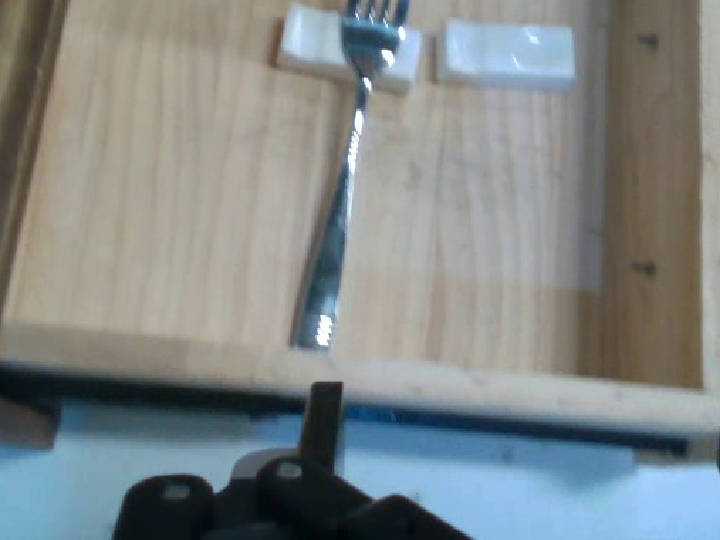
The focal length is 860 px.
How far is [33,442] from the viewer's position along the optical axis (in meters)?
0.405

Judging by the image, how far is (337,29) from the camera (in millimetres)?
453

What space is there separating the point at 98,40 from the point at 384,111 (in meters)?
0.153

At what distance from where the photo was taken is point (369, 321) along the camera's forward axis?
435 millimetres

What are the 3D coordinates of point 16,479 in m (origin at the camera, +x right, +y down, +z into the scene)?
(-0.167, 0.102, 0.424)

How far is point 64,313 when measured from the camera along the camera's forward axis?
415 mm

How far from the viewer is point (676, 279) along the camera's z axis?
1.282 feet

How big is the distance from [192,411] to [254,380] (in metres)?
0.118

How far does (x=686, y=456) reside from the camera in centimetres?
39.2

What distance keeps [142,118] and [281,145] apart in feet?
0.236

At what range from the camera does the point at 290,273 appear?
435mm

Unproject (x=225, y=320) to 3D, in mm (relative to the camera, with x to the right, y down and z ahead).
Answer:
(-67, 25, 425)

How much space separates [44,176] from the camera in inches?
16.97

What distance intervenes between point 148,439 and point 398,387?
0.161 meters

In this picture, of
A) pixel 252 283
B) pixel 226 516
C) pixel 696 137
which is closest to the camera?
pixel 226 516

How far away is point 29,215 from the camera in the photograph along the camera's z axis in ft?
1.394

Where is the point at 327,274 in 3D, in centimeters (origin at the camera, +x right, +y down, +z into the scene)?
(-1.6, 0.3, 43.2)

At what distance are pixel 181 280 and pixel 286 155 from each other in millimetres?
85

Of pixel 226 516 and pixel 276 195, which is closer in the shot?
pixel 226 516

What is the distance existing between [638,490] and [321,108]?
26.6 cm

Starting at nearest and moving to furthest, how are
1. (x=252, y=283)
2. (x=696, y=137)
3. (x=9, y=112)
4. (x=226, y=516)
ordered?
(x=226, y=516) → (x=9, y=112) → (x=696, y=137) → (x=252, y=283)

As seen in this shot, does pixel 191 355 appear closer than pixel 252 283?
Yes

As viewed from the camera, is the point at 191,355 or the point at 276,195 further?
the point at 276,195
